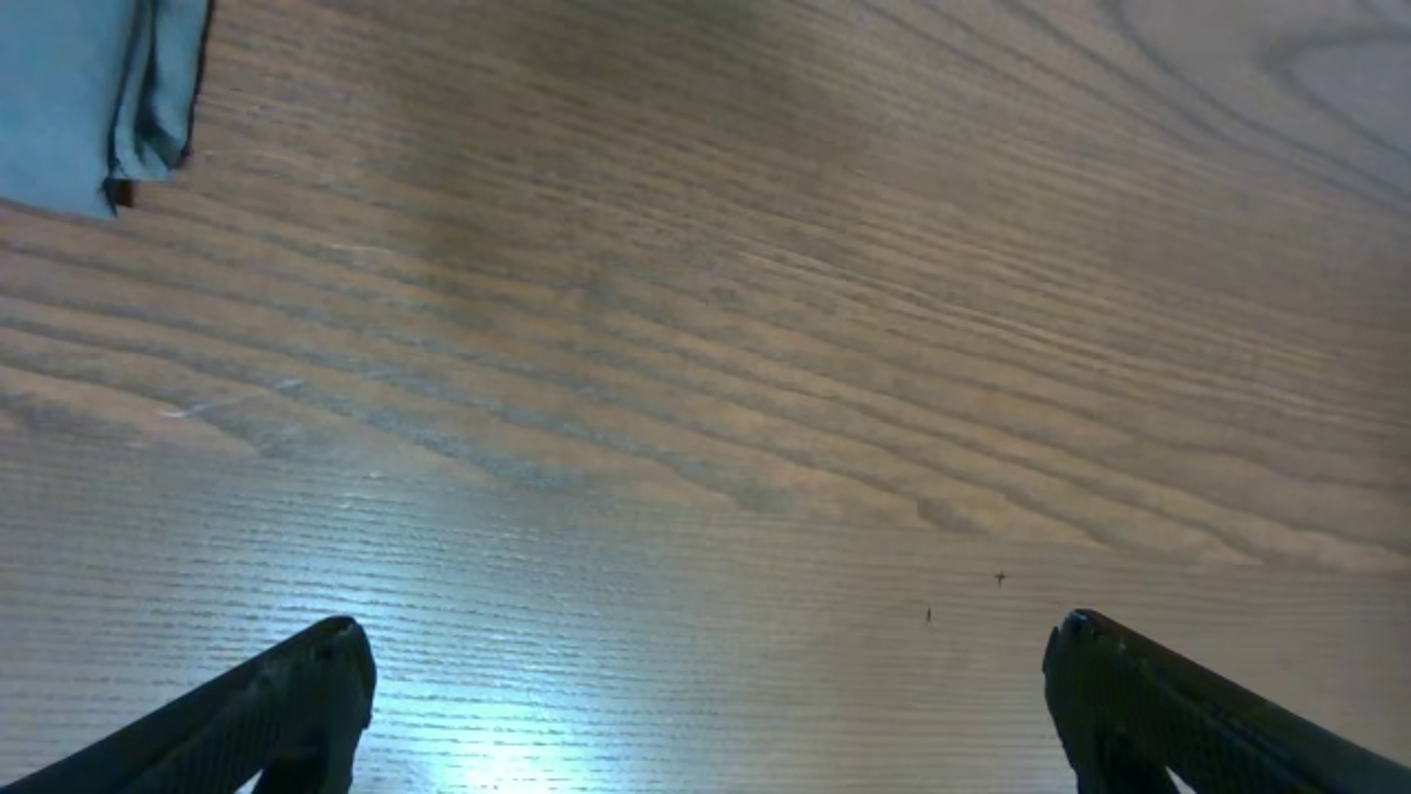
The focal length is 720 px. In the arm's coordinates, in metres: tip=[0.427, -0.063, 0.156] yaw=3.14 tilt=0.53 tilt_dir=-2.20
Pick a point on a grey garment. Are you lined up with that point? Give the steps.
Grey garment: pixel (100, 56)
Where the gripper would land: (552, 477)
Error right in the image: about -0.124 m
Error up in the image: about 0.123 m
Image right, in the arm's axes = (cos(yaw), sin(yaw)) = (cos(3.14), sin(3.14)) = (-1.000, 0.002)
Image up, in the arm's axes = (-sin(yaw), cos(yaw)) = (-0.002, -1.000)
Move = error right * image right + error up * image up = -0.124 * (-1.000, 0.002) + 0.123 * (-0.002, -1.000) = (0.124, -0.123) m
Goal = tip + move = (0.427, -0.063) + (0.124, -0.123) = (0.551, -0.186) m
Distance to move = sqrt(0.124^2 + (-0.123)^2) = 0.175 m
Lined up (within 0.02 m)? 0.175 >= 0.02, so no
